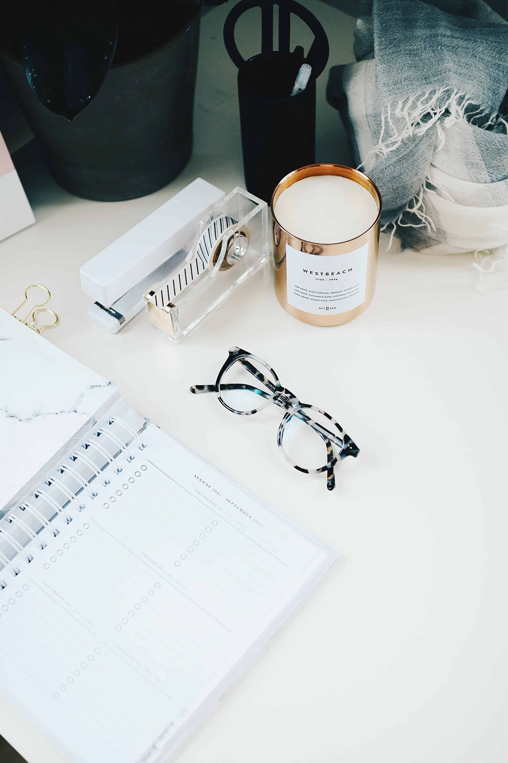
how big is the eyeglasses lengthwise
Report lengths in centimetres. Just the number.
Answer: 12.5
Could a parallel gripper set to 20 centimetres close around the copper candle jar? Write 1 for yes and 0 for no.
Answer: 1
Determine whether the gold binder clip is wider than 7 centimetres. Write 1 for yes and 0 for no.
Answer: 0
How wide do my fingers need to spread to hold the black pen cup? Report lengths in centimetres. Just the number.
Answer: 6.7
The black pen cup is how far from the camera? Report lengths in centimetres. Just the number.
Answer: 95.2
